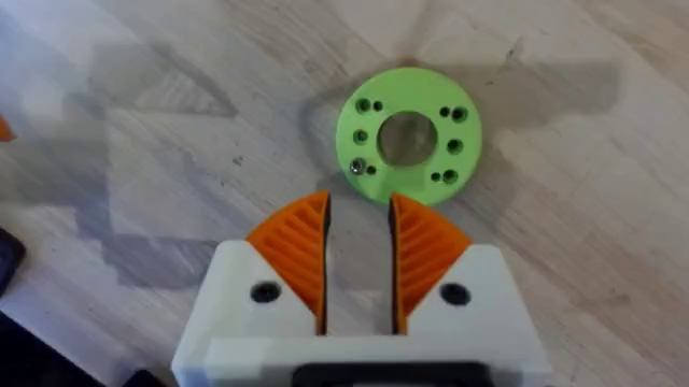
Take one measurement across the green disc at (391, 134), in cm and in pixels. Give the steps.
Real size ≈ 8.9 cm
Edge pixels: (336, 132), (481, 139)
Size in the image = √((481 − 336)² + (139 − 132)²) = 145 px
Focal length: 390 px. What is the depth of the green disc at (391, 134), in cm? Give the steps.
Distance from the camera = focal length × real size / size in the image = 390 × 8.9 / 145 = 23.9 cm
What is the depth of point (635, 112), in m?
0.24
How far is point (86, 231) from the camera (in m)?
0.30
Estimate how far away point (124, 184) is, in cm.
28.5
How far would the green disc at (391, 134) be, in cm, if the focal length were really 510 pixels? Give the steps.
Distance from the camera = focal length × real size / size in the image = 510 × 8.9 / 145 = 31.3 cm
